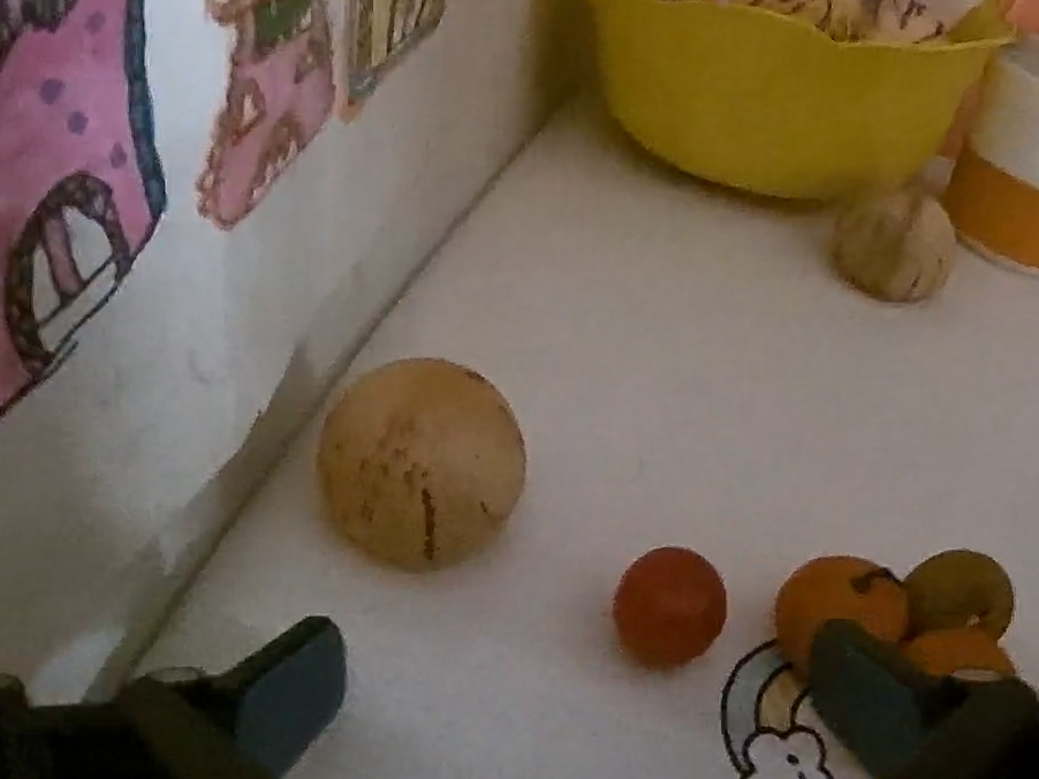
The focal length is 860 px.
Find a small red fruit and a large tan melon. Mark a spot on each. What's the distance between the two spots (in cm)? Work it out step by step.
Small red fruit: at (670, 606), depth ≈ 16.9 cm
Large tan melon: at (421, 466), depth ≈ 16.9 cm
Offset across the image ≈ 5.8 cm
Depth offset = 16.9 − 16.9 = 0.0 cm
Straight-line distance = √(offset across the image² + depth offset²) = √(5.8² + 0.0²) = 5.8 cm
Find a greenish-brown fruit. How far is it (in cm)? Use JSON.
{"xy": [962, 587], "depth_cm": 17.4}
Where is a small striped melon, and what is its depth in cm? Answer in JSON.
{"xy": [895, 247], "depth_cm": 30.0}
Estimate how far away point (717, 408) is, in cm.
24.9
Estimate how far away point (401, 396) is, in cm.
17.4
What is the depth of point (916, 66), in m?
0.28
